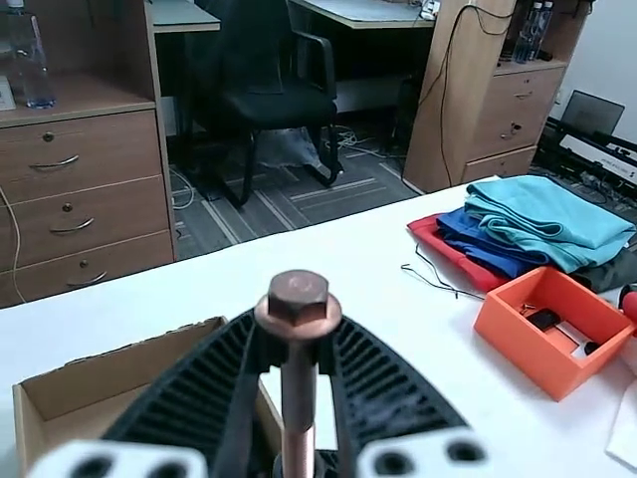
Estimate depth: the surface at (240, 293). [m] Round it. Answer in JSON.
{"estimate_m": 0.5}
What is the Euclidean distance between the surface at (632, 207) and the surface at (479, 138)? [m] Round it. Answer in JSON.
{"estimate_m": 1.1}
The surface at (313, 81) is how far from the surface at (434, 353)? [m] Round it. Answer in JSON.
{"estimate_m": 2.2}
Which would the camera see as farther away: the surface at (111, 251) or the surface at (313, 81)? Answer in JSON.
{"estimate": "surface at (313, 81)"}
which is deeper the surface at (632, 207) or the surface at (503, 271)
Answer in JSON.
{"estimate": "surface at (632, 207)"}
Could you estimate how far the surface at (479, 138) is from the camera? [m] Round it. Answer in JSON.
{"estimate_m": 2.1}
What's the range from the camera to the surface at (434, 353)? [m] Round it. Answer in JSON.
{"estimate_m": 0.5}
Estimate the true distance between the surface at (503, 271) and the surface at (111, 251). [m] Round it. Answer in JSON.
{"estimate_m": 1.4}
